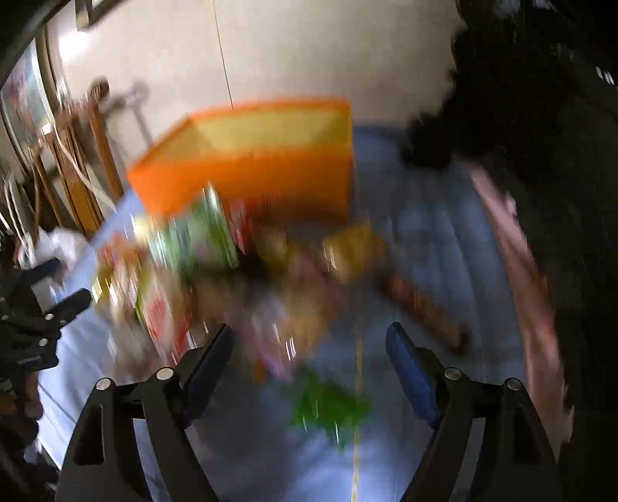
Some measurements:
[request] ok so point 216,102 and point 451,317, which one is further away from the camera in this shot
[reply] point 216,102
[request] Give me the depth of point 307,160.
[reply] about 0.241 m
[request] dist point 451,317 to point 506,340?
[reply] about 0.089 m
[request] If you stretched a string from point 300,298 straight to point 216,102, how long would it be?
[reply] about 0.499 m
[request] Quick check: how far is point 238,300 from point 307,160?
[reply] about 0.161 m
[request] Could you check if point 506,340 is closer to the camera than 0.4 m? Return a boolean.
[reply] true
